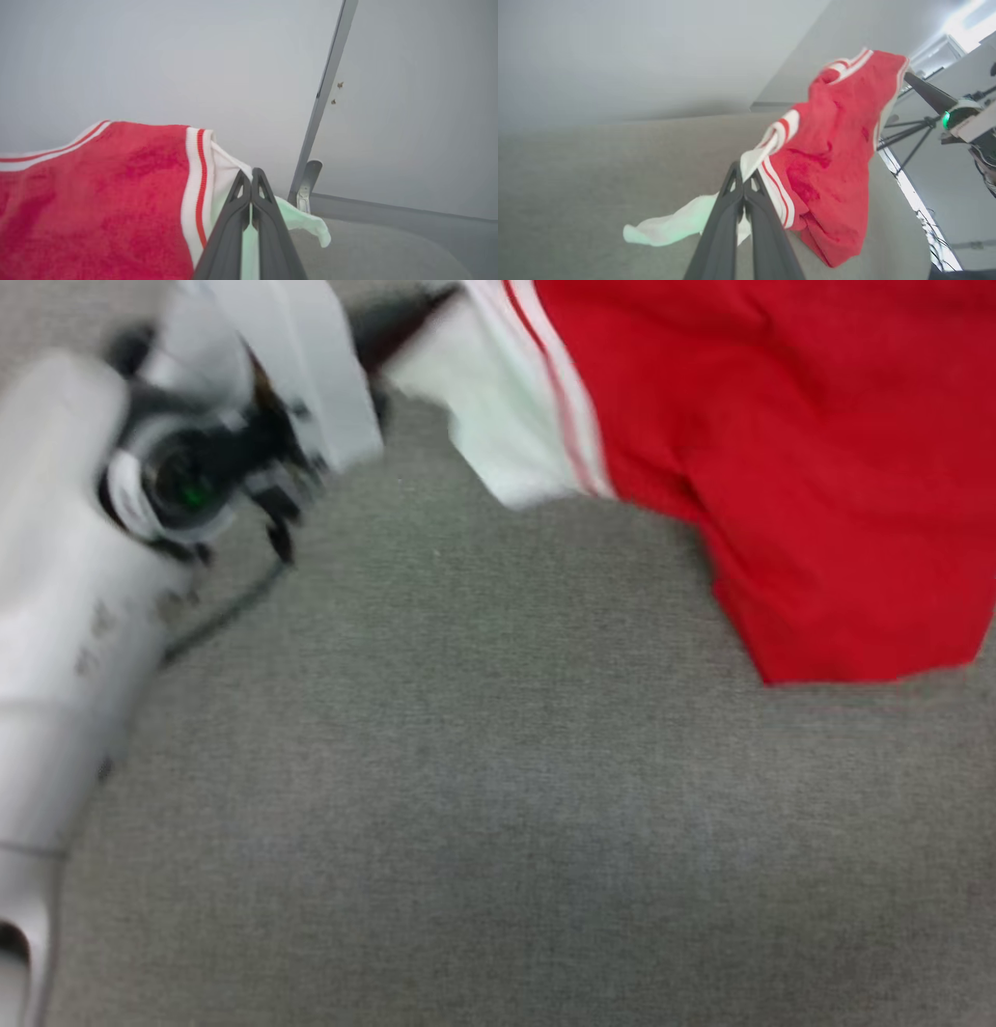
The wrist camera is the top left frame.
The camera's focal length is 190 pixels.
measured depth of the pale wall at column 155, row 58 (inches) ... 12
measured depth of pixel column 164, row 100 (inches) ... 14
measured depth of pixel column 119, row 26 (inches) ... 11
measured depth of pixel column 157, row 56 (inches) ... 12
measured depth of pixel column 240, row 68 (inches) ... 12
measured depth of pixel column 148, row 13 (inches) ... 10
